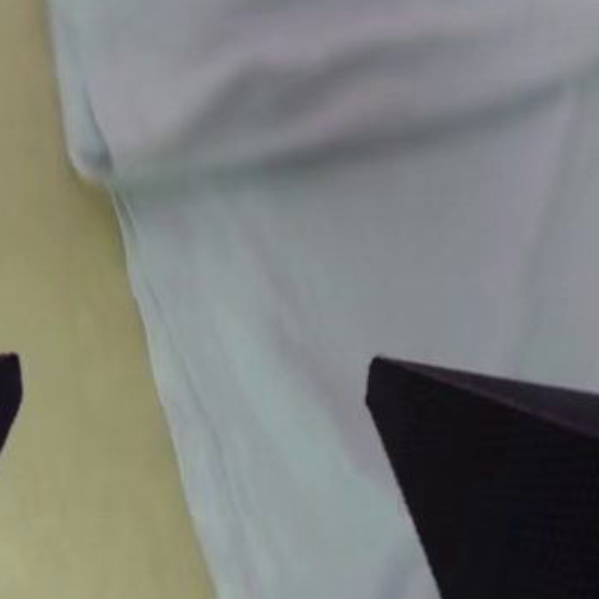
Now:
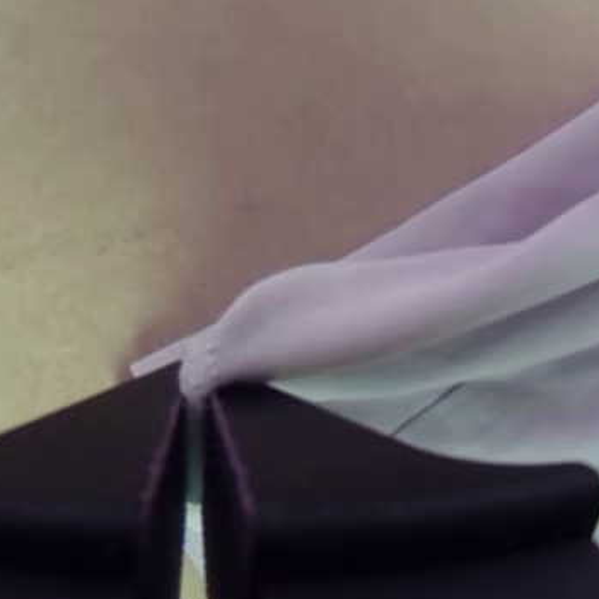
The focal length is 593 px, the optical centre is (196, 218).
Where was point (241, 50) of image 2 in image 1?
out of view
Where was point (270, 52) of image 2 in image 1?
out of view
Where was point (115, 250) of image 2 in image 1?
out of view
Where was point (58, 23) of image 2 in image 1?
out of view
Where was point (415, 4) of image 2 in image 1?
out of view
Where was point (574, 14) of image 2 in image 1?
out of view
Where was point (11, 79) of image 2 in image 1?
out of view
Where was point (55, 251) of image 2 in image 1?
out of view
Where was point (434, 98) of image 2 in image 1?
out of view
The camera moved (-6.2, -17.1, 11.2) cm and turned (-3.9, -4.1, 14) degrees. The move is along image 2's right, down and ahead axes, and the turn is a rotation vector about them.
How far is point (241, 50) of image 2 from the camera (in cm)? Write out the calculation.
Match in image 1: out of view, so can't triangulate
Depth ≈ 19.6 cm
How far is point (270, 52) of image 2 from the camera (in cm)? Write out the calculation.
Match in image 1: out of view, so can't triangulate
Depth ≈ 19.7 cm
